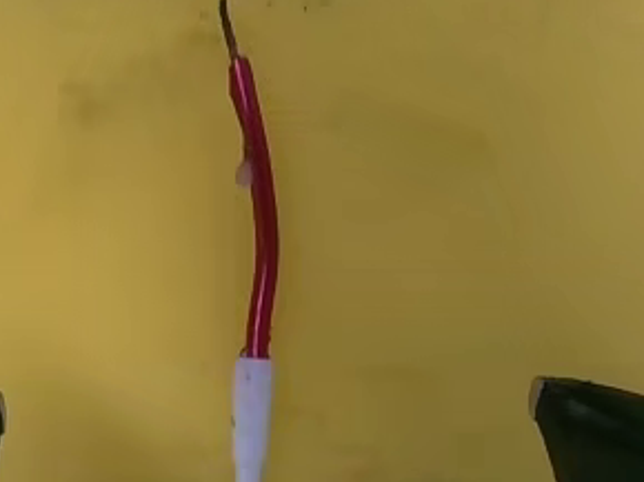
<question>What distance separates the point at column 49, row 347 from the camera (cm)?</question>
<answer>Roughly 12.3 cm from the viewpoint.</answer>
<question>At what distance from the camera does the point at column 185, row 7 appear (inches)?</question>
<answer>Roughly 5.0 in.</answer>
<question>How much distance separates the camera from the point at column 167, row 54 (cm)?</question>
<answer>About 12.6 cm.</answer>
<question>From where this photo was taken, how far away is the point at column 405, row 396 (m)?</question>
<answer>It's 0.129 m away.</answer>
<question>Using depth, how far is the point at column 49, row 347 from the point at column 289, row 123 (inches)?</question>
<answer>Best guess: 1.9 in.</answer>
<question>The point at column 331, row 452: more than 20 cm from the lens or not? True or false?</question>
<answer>False.</answer>
